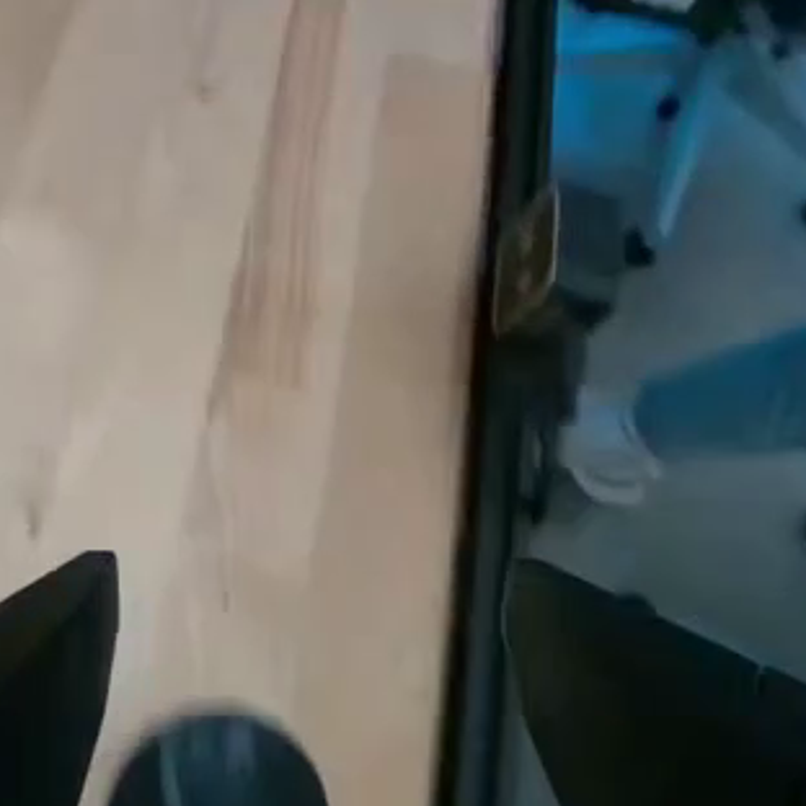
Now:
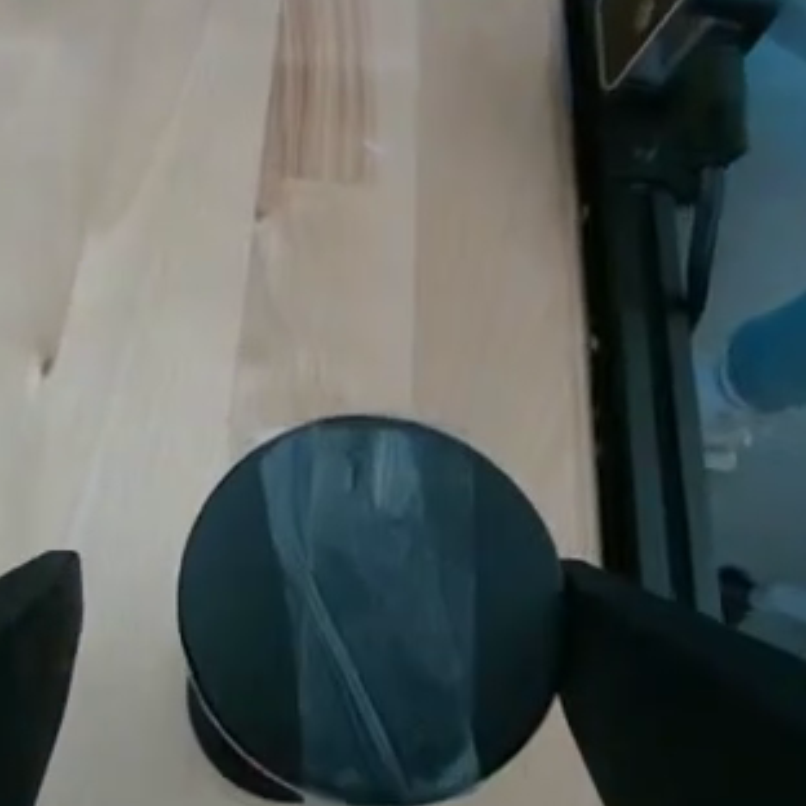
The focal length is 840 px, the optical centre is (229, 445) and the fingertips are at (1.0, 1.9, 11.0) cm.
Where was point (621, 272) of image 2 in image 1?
[489, 476]
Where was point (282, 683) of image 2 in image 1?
out of view
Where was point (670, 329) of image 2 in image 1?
[516, 524]
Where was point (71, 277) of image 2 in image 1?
[57, 453]
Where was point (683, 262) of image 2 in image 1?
[533, 473]
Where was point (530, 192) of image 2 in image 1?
[433, 399]
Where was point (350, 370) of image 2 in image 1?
[266, 546]
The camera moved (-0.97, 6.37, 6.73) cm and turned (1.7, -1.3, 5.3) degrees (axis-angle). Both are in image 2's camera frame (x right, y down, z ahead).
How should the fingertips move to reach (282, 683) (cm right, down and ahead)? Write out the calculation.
Match in image 1: out of view, so can't triangulate
Depth ~ 9.8 cm
Right of the camera = (x - centre x) * depth / focal length = (282 - 229) * 9.8 / 840 = 0.6 cm
Down from the camera = (y - centre y) * depth / focal length = (683 - 445) * 9.8 / 840 = 2.8 cm
From the fingertips = (right, down, depth) - fingertips = (0.6, 2.8, 9.8) - (1.0, 1.9, 11.0) = (-0.4, 0.9, -1.2) cm
Would closing now pinch that exact spot? yes
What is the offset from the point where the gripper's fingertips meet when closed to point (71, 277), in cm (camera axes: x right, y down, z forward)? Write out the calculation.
Match in image 1: (57, 453)
Lens distortion: small
With the camera's turn undone = (57, 453) rotated by (-1.7, 1.3, -5.3) degrees = (79, 493)
Disparity in y = 493 - 277 = 216 px
Pixels from centre = 493 - 445 = 48 px
Depth = (focal length * move down - pixels from centre * move ahead) / disparity = (840 * 6.37 - 48 * 6.73) / 216 = (5350.8 - 323.04) / 216 = 5027.76 / 216 = 23.3 cm
Right of the camera = (x - centre x) * depth / focal length = (71 - 229) * 23.3 / 840 = -4.4 cm
Down from the camera = (y - centre y) * depth / focal length = (277 - 445) * 23.3 / 840 = -4.7 cm
From the fingertips = (right, down, depth) - fingertips = (-4.4, -4.7, 23.3) - (1.0, 1.9, 11.0) = (-5.4, -6.6, 12.3) cm
Would closing now pinch that exact spot? no
